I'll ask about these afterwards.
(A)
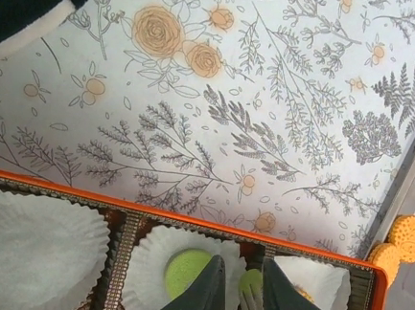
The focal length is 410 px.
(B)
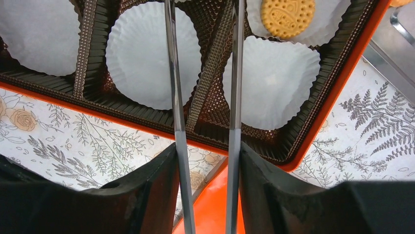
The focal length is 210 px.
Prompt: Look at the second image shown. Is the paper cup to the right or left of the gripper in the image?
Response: right

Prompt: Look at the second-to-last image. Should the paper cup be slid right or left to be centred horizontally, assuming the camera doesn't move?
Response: right

